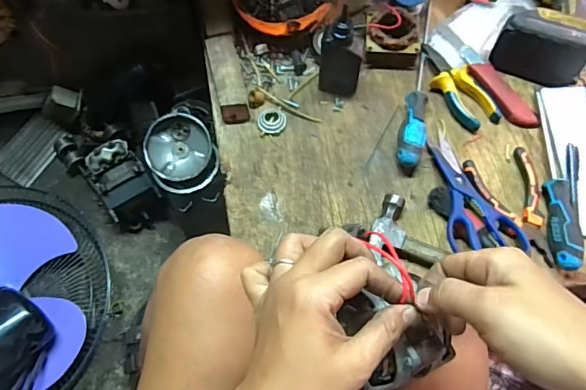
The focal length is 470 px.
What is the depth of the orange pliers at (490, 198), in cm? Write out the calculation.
Edge pixels: (464, 161), (551, 267)
Physical span across the view ≈ 16.9 cm
Span in pixels = √((551 - 464)² + (267 - 161)²) = 137 px
Distance from the camera = focal length · physical span / span in pixels = 470 · 16.9 / 137 = 58.0 cm
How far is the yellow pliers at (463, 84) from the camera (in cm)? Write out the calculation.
Edge pixels: (429, 45), (493, 124)
Physical span across the view ≈ 14.2 cm
Span in pixels = √((493 - 429)² + (124 - 45)²) = 102 px
Distance from the camera = focal length · physical span / span in pixels = 470 · 14.2 / 102 = 65.4 cm
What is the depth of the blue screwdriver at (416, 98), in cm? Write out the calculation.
Edge pixels: (431, 7), (399, 170)
Physical span across the view ≈ 23.1 cm
Span in pixels = √((431 - 399)² + (170 - 7)²) = 166 px
Distance from the camera = focal length · physical span / span in pixels = 470 · 23.1 / 166 = 65.4 cm
